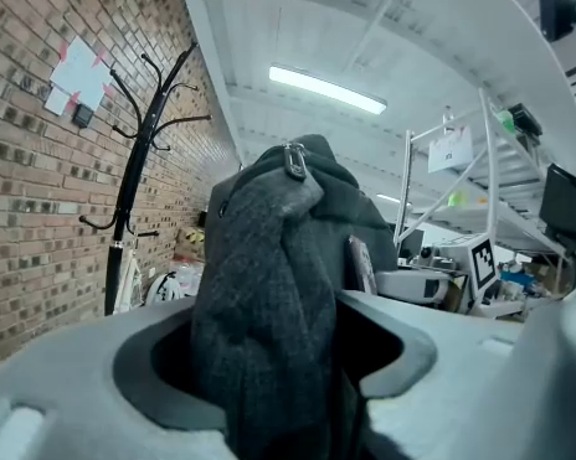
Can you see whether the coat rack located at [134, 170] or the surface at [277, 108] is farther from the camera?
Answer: the surface at [277, 108]
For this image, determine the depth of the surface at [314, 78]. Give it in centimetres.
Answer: about 129.6 cm
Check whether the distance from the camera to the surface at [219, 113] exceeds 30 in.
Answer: yes
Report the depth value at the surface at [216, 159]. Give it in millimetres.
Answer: about 2589 mm
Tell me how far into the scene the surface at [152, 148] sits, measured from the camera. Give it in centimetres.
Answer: about 106.5 cm
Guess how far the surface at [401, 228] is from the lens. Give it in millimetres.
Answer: about 1074 mm
